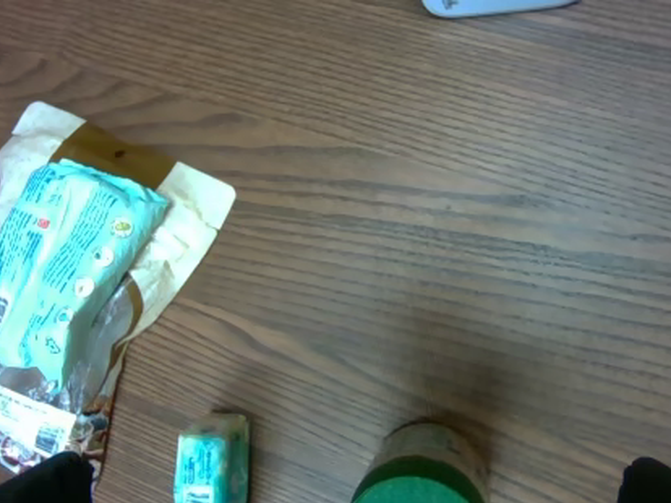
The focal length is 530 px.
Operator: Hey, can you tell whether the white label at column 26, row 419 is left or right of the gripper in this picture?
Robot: left
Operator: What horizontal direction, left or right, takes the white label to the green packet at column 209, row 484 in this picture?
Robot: right
